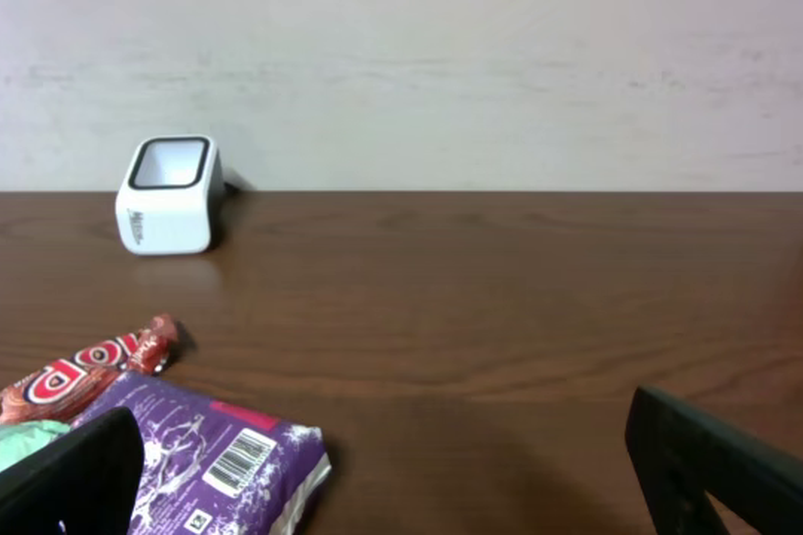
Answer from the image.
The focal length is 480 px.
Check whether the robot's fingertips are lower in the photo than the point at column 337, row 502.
no
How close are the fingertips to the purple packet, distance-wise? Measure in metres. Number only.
0.135
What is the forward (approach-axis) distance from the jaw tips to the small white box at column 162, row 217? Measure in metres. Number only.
0.358
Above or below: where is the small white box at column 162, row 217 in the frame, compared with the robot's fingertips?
above
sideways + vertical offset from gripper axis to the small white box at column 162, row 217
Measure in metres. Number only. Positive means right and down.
[-0.199, 0.076]
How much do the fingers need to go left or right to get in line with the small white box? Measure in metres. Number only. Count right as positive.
-0.199
